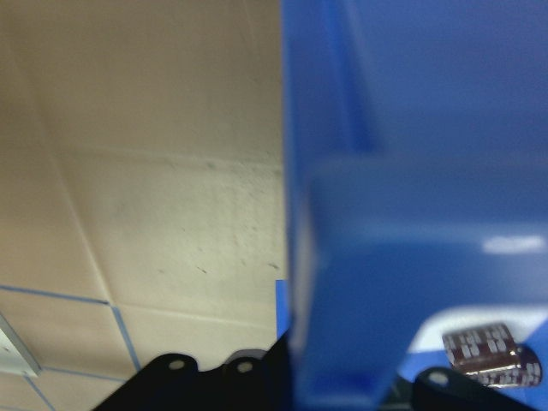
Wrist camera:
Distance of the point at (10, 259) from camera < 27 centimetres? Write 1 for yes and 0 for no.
0

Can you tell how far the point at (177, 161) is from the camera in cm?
34.6 centimetres.

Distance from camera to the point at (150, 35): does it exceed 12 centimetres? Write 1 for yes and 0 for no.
1

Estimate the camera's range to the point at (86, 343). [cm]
Somewhere near 57.1 centimetres.

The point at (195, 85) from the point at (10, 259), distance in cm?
Looks like 33.5 centimetres.

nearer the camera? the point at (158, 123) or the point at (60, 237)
Pretty sure it's the point at (158, 123).

